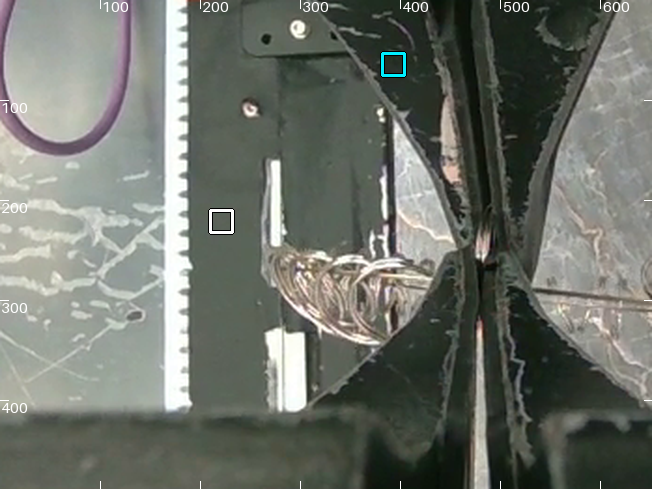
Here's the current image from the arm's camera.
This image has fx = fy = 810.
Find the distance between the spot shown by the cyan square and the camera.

It's 0.117 metres away.

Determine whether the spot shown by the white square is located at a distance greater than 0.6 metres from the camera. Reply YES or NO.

NO

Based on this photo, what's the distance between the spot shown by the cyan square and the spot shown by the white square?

Looks like 0.363 metres.

